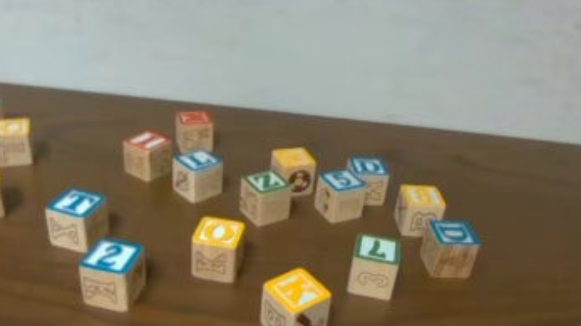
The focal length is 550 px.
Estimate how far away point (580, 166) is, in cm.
57.2
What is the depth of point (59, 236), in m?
0.371
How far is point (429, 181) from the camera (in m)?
0.511
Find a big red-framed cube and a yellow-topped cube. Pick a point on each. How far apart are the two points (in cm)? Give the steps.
Big red-framed cube: pixel (146, 147), depth ~ 44.8 cm
Yellow-topped cube: pixel (295, 306), depth ~ 30.5 cm
Difference across the image ~ 16.0 cm
Depth difference = 44.8 - 30.5 = 14.3 cm
Straight-line distance = sqrt(difference across the image**2 + depth difference**2) = sqrt(16.0**2 + 14.3**2) = 21.5 cm
